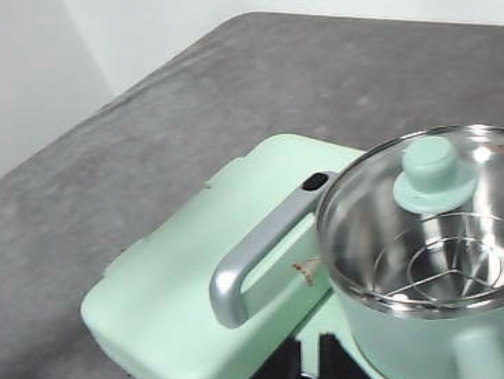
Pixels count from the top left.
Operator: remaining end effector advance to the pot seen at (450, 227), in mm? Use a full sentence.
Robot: To be level with the pot seen at (450, 227), the gripper must still advance 264 millimetres.
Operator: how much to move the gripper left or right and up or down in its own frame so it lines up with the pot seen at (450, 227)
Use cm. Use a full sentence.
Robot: To center the pot seen at (450, 227) on the tool axis, the gripper moves 9.2 centimetres to the right and 8.4 centimetres down.
